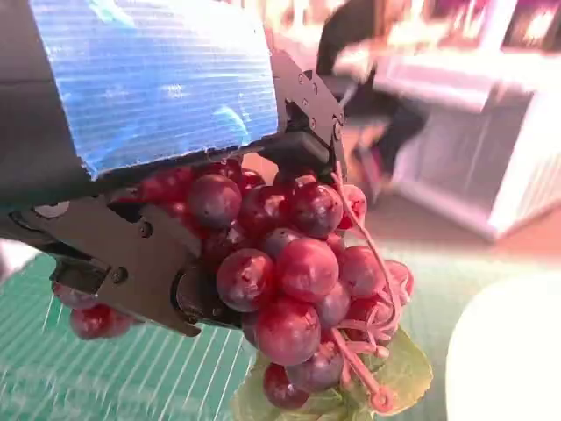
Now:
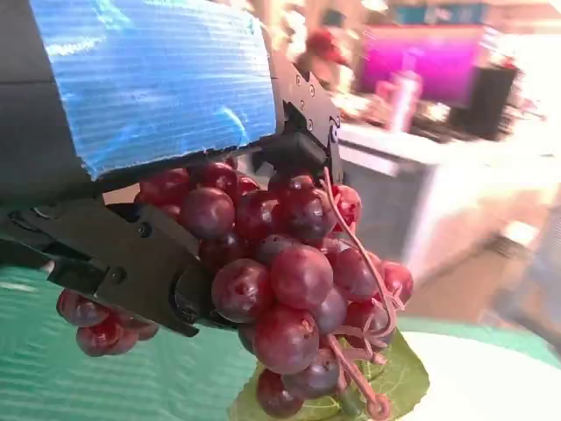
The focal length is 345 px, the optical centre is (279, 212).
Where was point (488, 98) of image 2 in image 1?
out of view
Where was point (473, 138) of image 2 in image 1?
out of view
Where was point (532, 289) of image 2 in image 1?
out of view
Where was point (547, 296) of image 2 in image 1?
out of view
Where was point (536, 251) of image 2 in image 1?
out of view
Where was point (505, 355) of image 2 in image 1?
out of view
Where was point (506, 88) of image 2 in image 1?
out of view
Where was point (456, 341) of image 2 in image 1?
out of view
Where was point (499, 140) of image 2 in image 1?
out of view
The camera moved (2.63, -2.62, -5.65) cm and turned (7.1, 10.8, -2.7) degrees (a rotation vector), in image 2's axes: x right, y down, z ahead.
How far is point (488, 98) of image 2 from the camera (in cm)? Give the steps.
Match in image 1: out of view, so can't triangulate
Depth by eye ≈ 187.6 cm
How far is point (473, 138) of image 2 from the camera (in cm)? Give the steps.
Match in image 1: out of view, so can't triangulate
Depth by eye ≈ 193.9 cm
